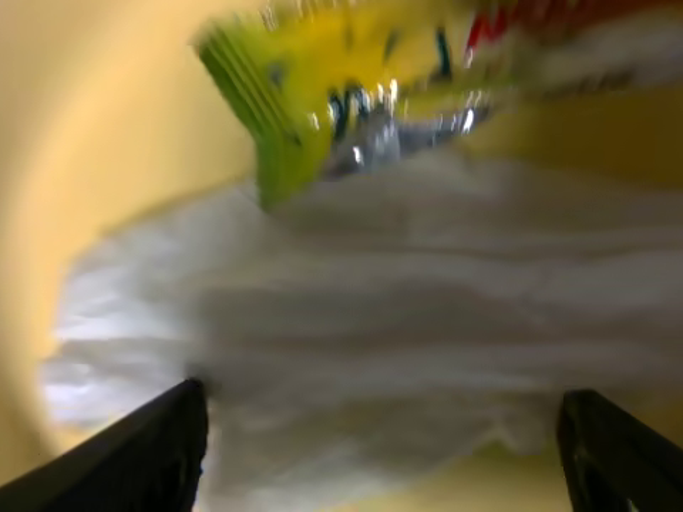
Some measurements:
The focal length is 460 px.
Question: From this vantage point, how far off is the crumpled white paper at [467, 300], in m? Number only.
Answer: 0.095

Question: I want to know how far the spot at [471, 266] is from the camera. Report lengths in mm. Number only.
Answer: 96

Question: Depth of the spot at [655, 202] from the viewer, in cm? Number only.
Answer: 9.0

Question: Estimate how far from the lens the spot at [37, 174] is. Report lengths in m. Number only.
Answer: 0.109

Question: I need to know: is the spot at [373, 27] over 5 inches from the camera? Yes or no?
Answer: No.

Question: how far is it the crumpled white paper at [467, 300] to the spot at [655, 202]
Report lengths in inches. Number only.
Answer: 1.7

